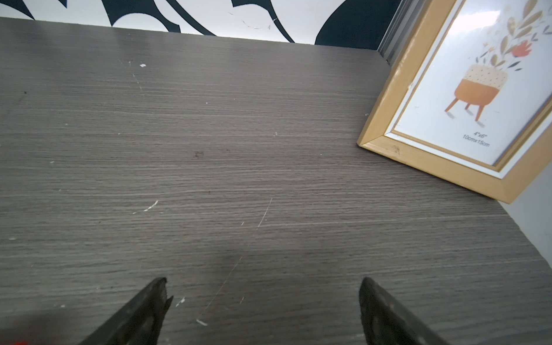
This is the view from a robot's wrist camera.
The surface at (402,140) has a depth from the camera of 204 millimetres.
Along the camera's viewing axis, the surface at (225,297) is 124 millimetres out.
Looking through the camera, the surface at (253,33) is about 375 millimetres away.
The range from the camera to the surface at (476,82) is 182 millimetres.
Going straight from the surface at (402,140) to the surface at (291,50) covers 240 millimetres.
